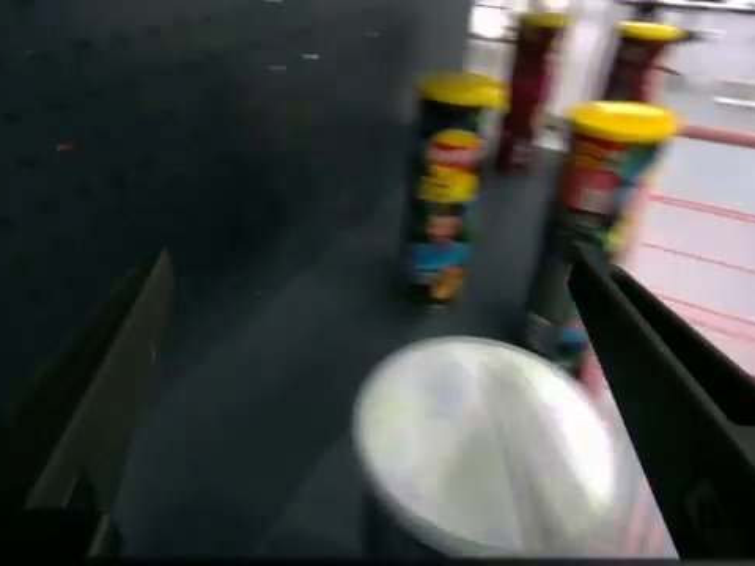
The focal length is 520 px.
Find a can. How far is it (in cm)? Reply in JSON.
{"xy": [460, 95], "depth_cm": 39.7}
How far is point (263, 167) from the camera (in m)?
0.47
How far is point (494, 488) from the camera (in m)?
0.13
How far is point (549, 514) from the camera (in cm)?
12.9
